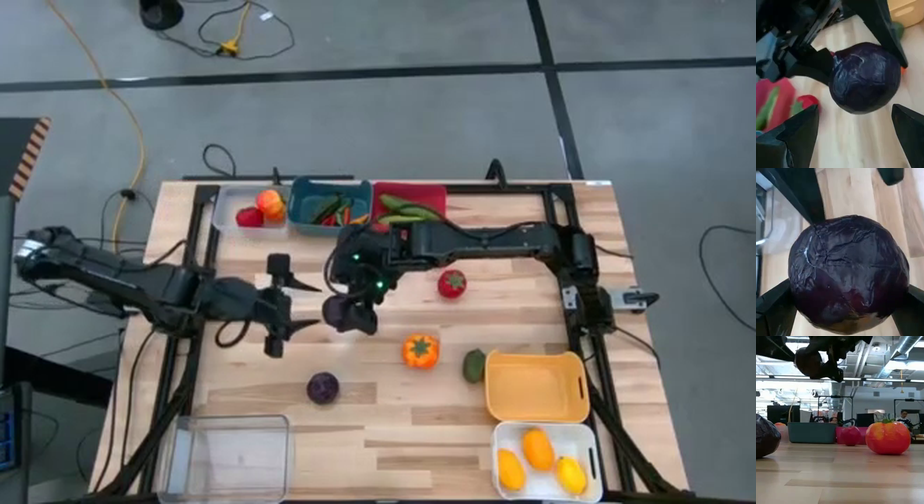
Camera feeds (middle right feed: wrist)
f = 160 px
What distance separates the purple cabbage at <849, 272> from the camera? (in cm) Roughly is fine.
about 6cm
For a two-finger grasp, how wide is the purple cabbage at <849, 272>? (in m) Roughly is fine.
about 0.06m
